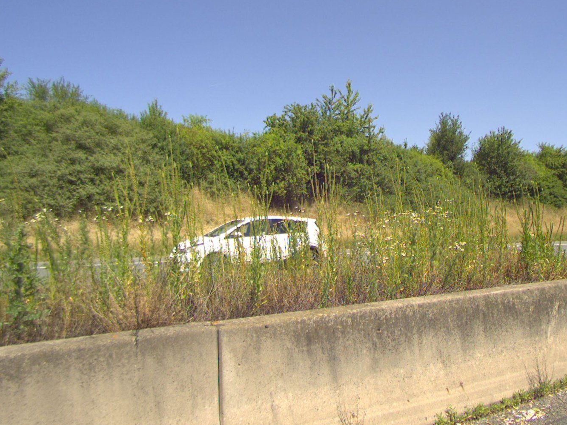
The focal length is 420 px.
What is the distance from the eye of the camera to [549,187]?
147 ft

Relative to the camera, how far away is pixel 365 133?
33.5 meters

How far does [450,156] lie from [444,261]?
39822mm

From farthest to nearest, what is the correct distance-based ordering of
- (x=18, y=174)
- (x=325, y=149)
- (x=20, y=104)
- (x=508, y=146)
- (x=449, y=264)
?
(x=508, y=146)
(x=325, y=149)
(x=20, y=104)
(x=18, y=174)
(x=449, y=264)

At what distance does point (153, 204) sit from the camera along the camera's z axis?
2433 cm

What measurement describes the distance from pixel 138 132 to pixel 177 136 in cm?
248

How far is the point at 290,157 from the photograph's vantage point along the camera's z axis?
92.2 ft

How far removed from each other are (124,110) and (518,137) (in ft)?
128

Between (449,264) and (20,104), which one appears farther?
(20,104)

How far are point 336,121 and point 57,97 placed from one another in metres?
19.5

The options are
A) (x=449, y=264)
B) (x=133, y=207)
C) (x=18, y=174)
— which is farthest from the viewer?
(x=18, y=174)

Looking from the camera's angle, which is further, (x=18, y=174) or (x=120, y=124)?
(x=120, y=124)

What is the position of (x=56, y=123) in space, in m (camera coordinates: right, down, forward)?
(-12.74, -4.85, 24.68)

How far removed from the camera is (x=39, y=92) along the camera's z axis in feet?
85.0

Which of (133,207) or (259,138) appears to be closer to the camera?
(133,207)

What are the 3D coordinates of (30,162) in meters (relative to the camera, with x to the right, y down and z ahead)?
(-12.76, -2.46, 22.31)

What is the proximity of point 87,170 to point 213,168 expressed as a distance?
744cm

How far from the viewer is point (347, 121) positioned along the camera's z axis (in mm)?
34571

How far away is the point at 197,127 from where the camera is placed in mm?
29794

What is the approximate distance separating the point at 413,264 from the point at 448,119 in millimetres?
39987

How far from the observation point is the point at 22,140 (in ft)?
78.6

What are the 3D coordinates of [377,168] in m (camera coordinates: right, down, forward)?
(7.30, -3.25, 31.93)

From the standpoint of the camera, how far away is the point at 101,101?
29960 millimetres
